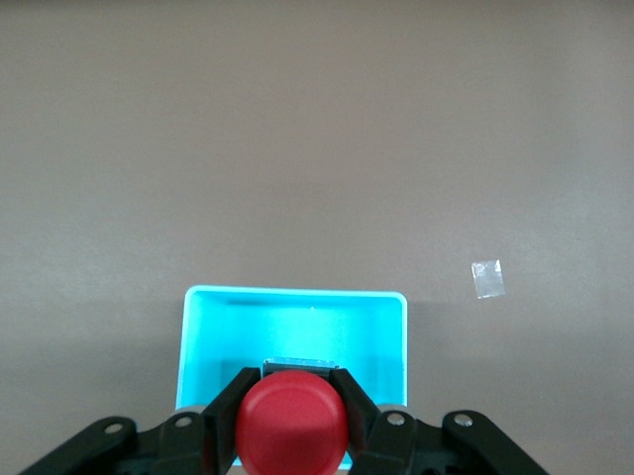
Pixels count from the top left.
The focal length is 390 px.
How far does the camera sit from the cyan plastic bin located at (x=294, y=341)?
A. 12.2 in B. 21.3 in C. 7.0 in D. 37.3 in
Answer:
A. 12.2 in
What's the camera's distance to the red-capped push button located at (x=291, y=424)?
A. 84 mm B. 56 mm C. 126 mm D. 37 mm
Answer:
C. 126 mm
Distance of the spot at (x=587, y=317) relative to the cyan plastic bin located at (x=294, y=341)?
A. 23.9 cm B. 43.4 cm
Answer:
A. 23.9 cm
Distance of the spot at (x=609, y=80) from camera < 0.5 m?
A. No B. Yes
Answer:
B. Yes
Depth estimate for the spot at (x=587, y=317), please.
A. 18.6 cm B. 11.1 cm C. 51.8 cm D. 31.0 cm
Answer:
D. 31.0 cm
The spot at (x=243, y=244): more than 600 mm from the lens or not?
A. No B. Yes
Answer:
A. No
